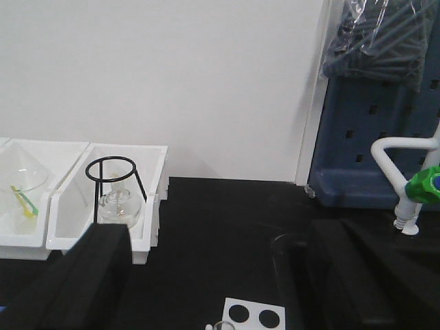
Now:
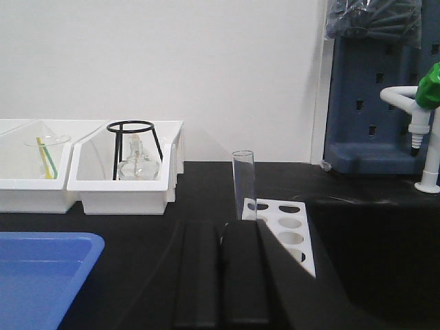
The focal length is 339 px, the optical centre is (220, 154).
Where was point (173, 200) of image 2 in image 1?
[156, 244]
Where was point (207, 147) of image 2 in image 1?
[192, 164]
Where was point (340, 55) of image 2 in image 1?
[335, 85]
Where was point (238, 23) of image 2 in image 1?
[228, 43]
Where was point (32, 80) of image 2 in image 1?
[3, 92]
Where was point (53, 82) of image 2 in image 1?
[26, 94]
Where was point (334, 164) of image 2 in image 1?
[318, 194]
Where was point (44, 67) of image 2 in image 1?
[14, 78]
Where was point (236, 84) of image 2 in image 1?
[224, 105]
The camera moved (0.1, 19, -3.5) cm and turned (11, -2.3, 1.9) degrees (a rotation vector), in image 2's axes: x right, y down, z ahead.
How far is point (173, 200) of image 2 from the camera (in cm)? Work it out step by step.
Match in image 1: (156, 244)
Lens distortion: small
With the camera's turn undone = (156, 244) rotated by (-11, 2.3, -1.9) degrees = (170, 320)
Shift in y = 320 - 200 = 120 px
Pixels from centre = 320 - 154 = 166 px
Depth = (focal length * move down - pixels from centre * move ahead) / shift = (339 * 19 - 166 * (-3.5)) / 120 = (6441 - (-581)) / 120 = 7022 / 120 = 58.5 cm
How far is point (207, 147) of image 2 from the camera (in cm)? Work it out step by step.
Match in image 1: (192, 164)
Lens distortion: small
With the camera's turn undone = (192, 164) rotated by (-11, 2.3, -1.9) degrees = (207, 231)
Shift in y = 231 - 147 = 84 px
Pixels from centre = 231 - 154 = 77 px
Depth = (focal length * move down - pixels from centre * move ahead) / shift = (339 * 19 - 77 * (-3.5)) / 84 = (6441 - (-269.5)) / 84 = 6710.5 / 84 = 79.9 cm
